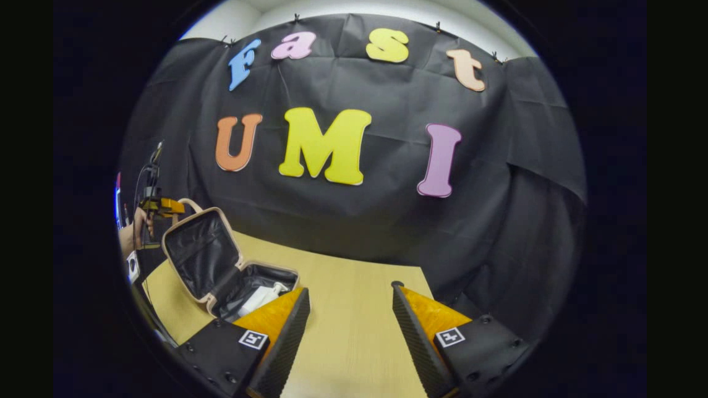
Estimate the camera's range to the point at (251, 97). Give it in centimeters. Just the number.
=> 82.5
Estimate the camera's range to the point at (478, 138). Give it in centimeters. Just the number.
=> 75.4
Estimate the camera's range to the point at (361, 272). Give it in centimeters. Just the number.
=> 81.2
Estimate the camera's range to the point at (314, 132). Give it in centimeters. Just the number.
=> 82.2
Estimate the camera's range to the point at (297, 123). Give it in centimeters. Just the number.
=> 82.5
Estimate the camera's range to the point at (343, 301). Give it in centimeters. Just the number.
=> 60.8
